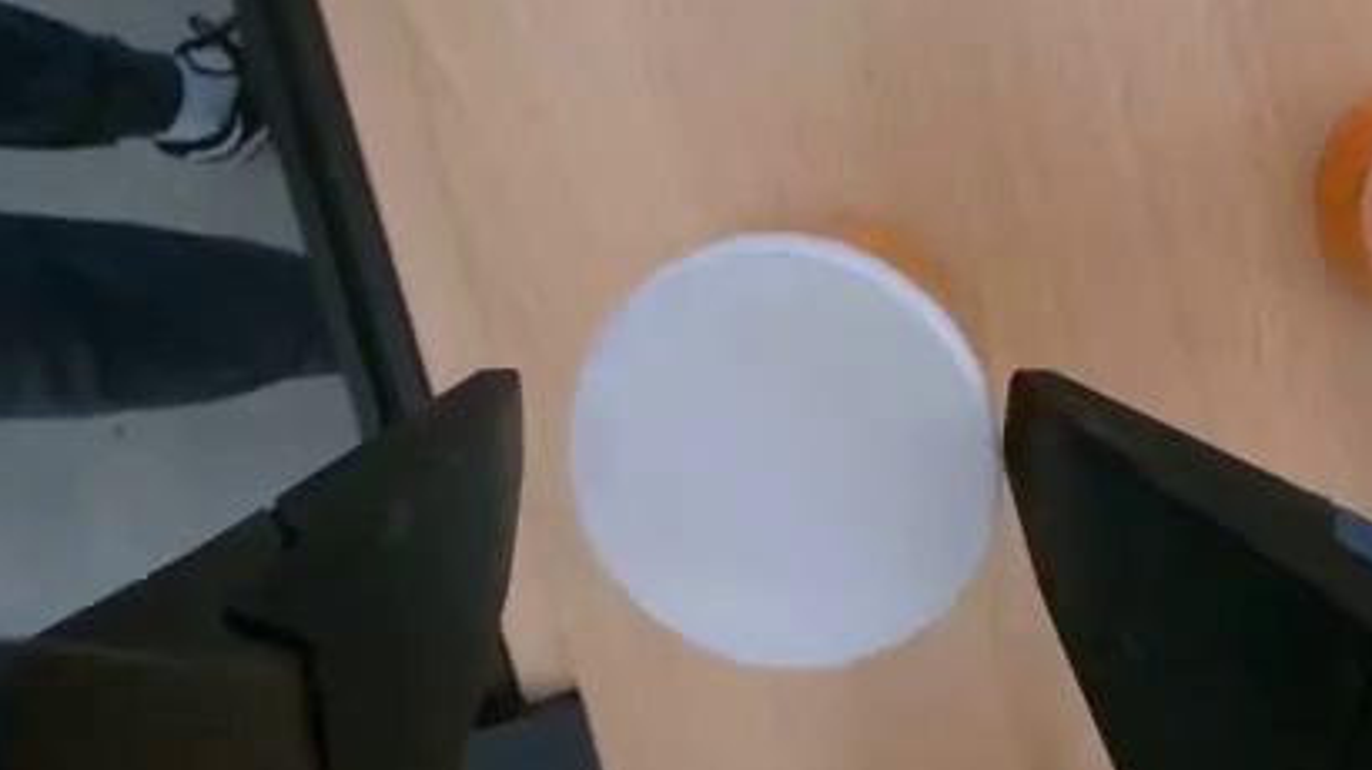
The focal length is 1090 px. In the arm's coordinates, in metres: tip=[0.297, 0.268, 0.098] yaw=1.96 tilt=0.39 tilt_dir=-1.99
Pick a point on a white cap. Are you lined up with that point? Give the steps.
White cap: at (784, 416)
Going straight down, the gripper lands at: (778, 410)
Gap right in the image ≈ 0.003 m
Gap up in the image ≈ 0.002 m
Image right, in the arm's axes = (cos(yaw), sin(yaw)) = (cos(1.96), sin(1.96)) = (-0.379, 0.925)
Image up, in the arm's axes = (-sin(yaw), cos(yaw)) = (-0.925, -0.379)
Move = gap right × image right + gap up × image up = 0.003 × (-0.379, 0.925) + 0.002 × (-0.925, -0.379) = (-0.003, 0.002) m
Target = tip + move = (0.297, 0.268) + (-0.003, 0.002) = (0.294, 0.270) m
Length of the move = √((-0.003)² + 0.002²) = 0.004 m
Lined up (within 0.02 m)? 0.004 < 0.02, so yes
